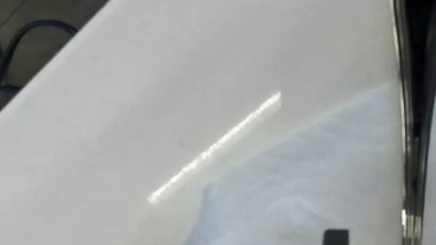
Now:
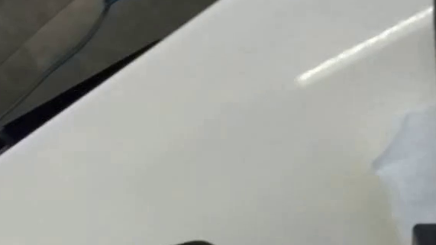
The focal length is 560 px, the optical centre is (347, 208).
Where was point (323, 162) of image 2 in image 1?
out of view
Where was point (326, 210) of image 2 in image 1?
out of view
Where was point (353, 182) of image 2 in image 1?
out of view
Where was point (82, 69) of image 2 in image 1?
out of view
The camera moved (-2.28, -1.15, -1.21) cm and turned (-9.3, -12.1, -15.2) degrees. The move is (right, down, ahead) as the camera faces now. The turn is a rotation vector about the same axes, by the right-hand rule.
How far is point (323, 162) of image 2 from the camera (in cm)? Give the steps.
Match in image 1: out of view, so can't triangulate
Depth ≈ 23.9 cm
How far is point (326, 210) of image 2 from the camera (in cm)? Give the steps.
Match in image 1: out of view, so can't triangulate
Depth ≈ 25.3 cm
